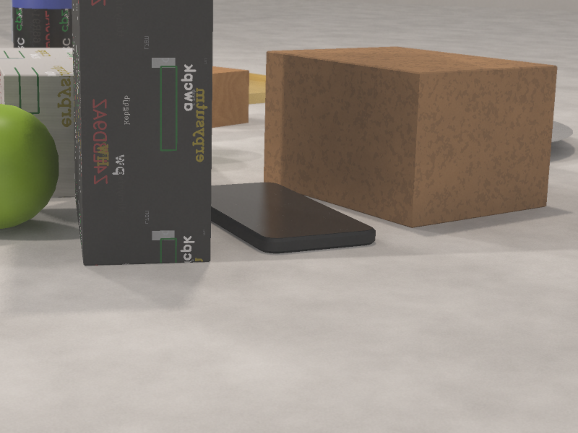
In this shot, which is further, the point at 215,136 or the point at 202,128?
the point at 215,136

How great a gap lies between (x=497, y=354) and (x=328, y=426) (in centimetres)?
10.1

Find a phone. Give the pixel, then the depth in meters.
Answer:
[284,219], 0.624 meters

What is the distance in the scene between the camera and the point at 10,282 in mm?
522

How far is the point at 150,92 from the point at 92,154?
41 millimetres

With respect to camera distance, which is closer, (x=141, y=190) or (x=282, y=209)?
(x=141, y=190)

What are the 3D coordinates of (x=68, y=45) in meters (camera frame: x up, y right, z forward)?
(0.165, -0.211, 1.084)

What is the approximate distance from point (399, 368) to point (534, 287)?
0.135m

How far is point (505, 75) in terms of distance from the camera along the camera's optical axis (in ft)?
2.188

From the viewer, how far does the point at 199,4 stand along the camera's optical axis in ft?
1.753

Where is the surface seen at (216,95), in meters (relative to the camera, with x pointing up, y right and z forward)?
(0.107, -0.064, 0.996)

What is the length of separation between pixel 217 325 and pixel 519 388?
129 millimetres

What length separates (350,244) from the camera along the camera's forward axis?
23.60 inches

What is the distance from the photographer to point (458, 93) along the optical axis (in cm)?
64.7

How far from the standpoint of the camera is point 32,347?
437 mm

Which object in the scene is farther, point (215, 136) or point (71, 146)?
point (215, 136)

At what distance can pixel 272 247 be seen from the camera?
0.582 metres

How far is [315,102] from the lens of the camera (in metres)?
0.706
